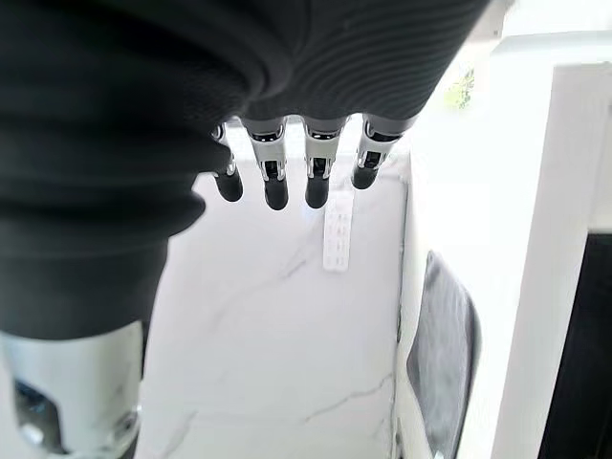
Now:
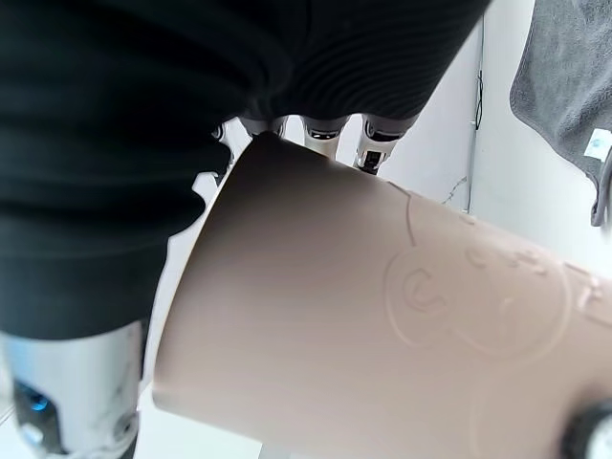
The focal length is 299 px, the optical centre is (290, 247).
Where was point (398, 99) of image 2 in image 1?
on the gripper
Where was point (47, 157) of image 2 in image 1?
on the gripper
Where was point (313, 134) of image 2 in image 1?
on the gripper
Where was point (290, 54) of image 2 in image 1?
on the gripper
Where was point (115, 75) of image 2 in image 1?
on the gripper
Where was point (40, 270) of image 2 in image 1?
on the gripper
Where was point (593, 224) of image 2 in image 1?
out of view
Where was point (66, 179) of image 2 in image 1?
on the gripper
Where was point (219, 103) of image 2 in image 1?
on the gripper
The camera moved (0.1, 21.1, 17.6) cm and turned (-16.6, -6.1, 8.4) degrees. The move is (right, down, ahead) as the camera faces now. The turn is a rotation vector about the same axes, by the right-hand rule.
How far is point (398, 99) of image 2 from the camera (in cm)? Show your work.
In image 1: it moves with the camera, so can't triangulate
Depth by eye ≈ 7.6 cm
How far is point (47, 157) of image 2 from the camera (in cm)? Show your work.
In image 1: it moves with the camera, so can't triangulate
Depth by eye ≈ 4.3 cm
